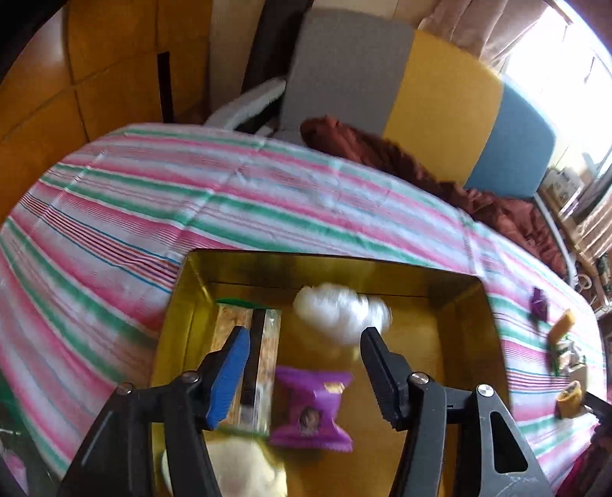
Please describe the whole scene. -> A two-fingered black gripper reaches over an open gold-coloured container holding a shiny purple packet, a fluffy white item, a long wrapped item and a pale rounded object. The container sits on a striped cloth, with a few small items off to the right. Behind it are a grey, yellow and blue chair back, a crumpled brown cloth and a bright window.
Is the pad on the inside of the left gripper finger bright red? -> No, the pad on the left gripper finger is blue.
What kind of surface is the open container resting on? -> It is resting on a surface covered with a striped cloth in pink, white and green.
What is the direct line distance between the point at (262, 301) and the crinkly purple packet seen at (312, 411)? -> 104 millimetres
